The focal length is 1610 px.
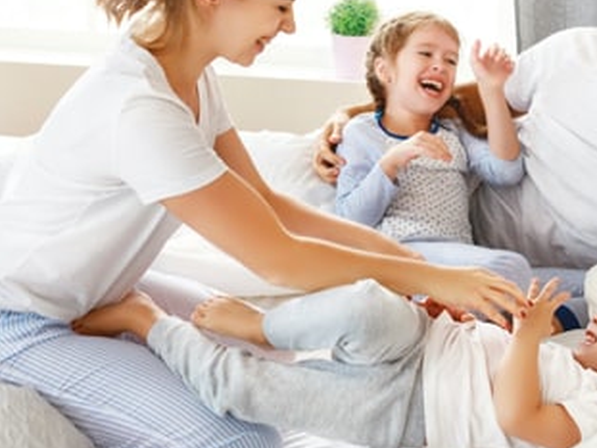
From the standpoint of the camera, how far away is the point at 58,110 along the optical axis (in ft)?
7.02

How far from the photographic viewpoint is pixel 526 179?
2.80 m

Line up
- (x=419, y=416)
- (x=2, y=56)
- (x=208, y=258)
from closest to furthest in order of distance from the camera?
(x=419, y=416)
(x=208, y=258)
(x=2, y=56)

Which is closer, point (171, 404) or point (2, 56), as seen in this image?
point (171, 404)

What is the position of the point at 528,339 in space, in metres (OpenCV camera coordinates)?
(0.29, 0.14, 2.01)

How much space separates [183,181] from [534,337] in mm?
477

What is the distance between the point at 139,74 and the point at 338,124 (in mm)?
937

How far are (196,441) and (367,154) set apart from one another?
0.91 metres

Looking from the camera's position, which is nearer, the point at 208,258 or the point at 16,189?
the point at 16,189

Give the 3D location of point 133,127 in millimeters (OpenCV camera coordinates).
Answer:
(-202, -118, 2000)

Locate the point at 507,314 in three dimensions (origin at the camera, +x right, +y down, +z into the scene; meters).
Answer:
(0.32, 0.14, 2.43)

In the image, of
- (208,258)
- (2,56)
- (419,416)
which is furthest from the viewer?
(2,56)

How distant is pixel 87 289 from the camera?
2.17m

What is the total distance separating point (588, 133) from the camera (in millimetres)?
2711

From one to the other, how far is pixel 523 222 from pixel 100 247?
0.92 metres

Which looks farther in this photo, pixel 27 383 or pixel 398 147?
pixel 398 147

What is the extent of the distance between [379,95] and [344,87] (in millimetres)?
1053

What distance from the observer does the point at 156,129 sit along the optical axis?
6.54 feet

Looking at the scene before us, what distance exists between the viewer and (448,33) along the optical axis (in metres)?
2.82

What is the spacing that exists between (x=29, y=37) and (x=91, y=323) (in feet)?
7.29

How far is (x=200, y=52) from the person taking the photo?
2.16 meters

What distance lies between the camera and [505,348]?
6.94 feet

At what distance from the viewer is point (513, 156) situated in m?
2.78
